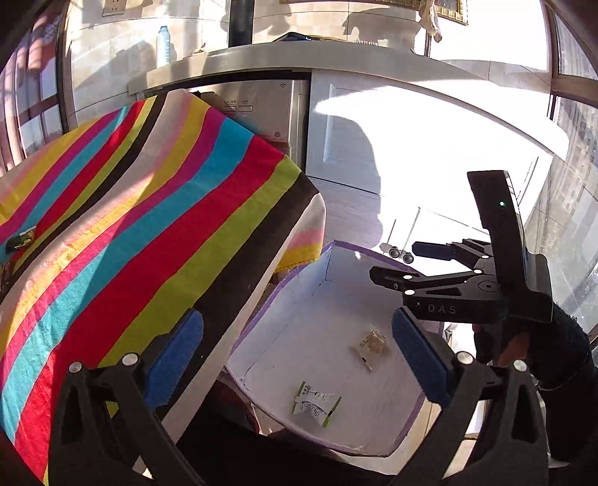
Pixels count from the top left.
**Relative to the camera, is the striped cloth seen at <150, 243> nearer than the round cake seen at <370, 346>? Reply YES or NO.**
YES

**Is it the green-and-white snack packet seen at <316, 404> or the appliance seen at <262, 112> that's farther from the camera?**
The appliance

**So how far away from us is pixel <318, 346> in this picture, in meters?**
About 0.371 m

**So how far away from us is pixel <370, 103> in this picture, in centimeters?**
About 34.6 cm

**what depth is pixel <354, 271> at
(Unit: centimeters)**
About 44.0 cm

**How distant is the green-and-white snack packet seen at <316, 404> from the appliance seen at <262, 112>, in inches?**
About 19.4 in

